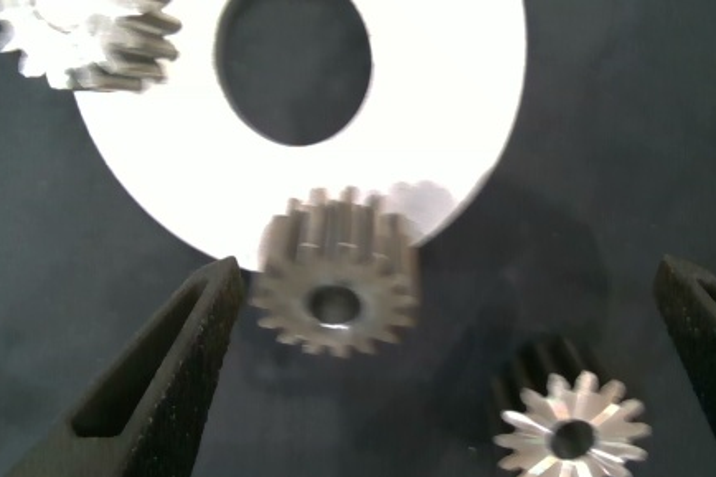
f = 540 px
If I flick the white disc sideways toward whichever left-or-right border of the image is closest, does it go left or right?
left

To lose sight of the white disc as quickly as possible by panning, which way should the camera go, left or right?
right

